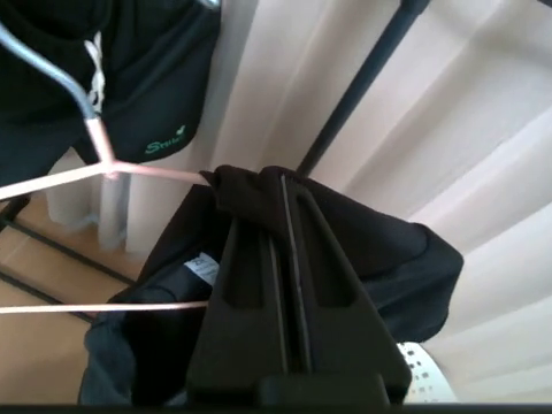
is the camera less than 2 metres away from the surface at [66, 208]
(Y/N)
Y

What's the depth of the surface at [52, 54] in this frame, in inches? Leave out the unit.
16.4

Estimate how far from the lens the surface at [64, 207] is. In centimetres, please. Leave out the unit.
113.1

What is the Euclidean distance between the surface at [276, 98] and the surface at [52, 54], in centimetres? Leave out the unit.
36.5

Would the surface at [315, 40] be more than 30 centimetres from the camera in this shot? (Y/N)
Y

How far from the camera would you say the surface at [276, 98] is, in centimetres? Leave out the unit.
66.6

